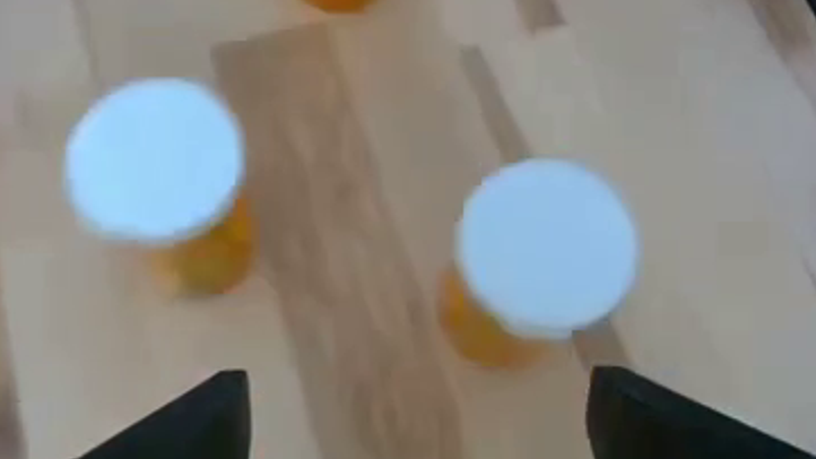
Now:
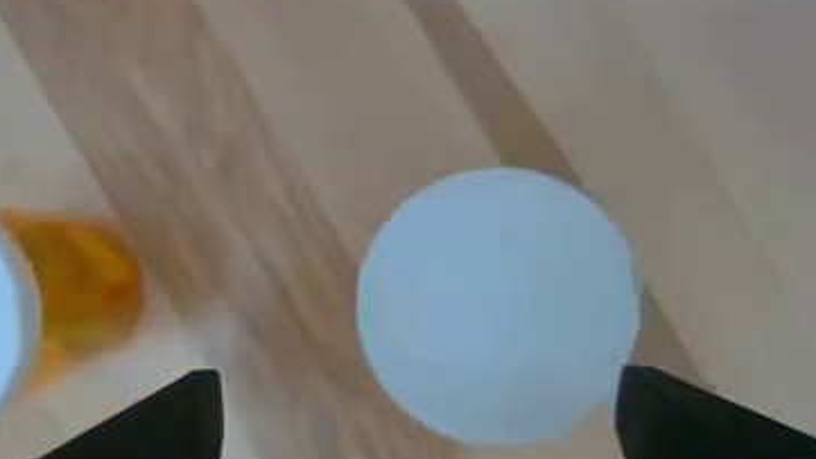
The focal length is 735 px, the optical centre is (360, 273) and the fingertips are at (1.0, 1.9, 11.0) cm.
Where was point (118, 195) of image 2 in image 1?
[257, 192]
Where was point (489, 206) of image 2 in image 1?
[548, 191]
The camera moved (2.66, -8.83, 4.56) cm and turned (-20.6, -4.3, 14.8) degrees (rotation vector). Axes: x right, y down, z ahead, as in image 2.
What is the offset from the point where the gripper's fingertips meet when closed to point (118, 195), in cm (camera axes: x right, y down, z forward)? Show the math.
Match in image 1: (257, 192)
Lens distortion: small
Corrected for the turn = (257, 192) rotated by (20.6, 4.3, -14.8) degrees = (250, -68)
Disparity in y = -68 - 195 = -263 px
Pixels from centre = -68 - 273 = -341 px
Depth = (focal length * move down - pixels from centre * move ahead) / disparity = (735 * (-8.83) - (-341) * 4.56) / (-263) = (-6490.05 - (-1554.96)) / (-263) = -4935.09 / (-263) = 18.8 cm
Right of the camera = (x - centre x) * depth / focal length = (118 - 360) * 18.8 / 735 = -6.2 cm
Down from the camera = (y - centre y) * depth / focal length = (195 - 273) * 18.8 / 735 = -2.0 cm
From the fingertips = (right, down, depth) - fingertips = (-6.2, -2.0, 18.8) - (1.0, 1.9, 11.0) = (-7.2, -3.9, 7.8) cm
Would closing now pinch that exact spot? no
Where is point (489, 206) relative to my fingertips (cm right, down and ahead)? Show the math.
Match in image 1: (548, 191)
Lens distortion: small
Corrected for the turn = (548, 191) rotated by (20.6, 4.3, -14.8) degrees = (567, -167)
Disparity in y = -167 - 206 = -373 px
Pixels from centre = -167 - 273 = -440 px
Depth = (focal length * move down - pixels from centre * move ahead) / disparity = (735 * (-8.83) - (-440) * 4.56) / (-373) = (-6490.05 - (-2006.4)) / (-373) = -4483.65 / (-373) = 12.0 cm
Right of the camera = (x - centre x) * depth / focal length = (489 - 360) * 12.0 / 735 = 2.1 cm
Down from the camera = (y - centre y) * depth / focal length = (206 - 273) * 12.0 / 735 = -1.1 cm
From the fingertips = (right, down, depth) - fingertips = (2.1, -1.1, 12.0) - (1.0, 1.9, 11.0) = (1.1, -3.0, 1.0) cm
Would closing now pinch that exact spot? no
